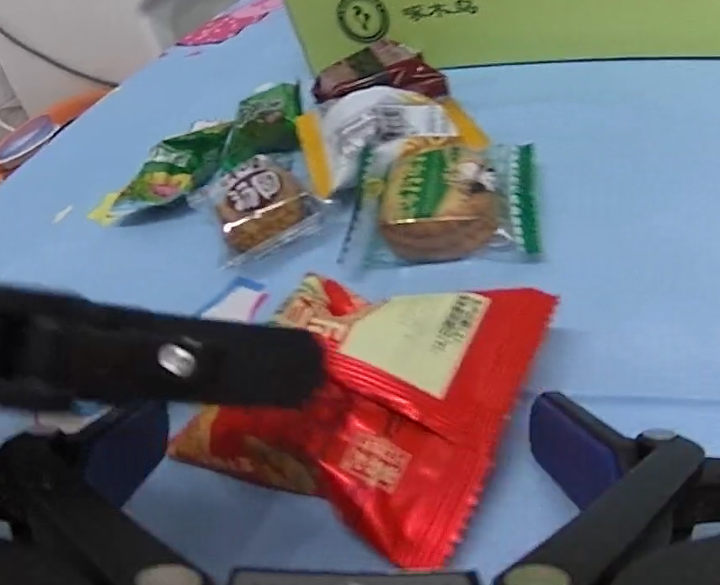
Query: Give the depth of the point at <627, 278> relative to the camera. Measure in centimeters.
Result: 20.0 cm.
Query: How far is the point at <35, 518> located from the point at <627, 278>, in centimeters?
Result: 18.9 cm.
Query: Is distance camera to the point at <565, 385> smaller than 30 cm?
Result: Yes.
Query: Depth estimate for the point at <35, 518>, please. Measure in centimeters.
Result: 7.0 cm.
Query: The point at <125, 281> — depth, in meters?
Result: 0.296 m.
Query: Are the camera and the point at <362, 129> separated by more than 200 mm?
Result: Yes.
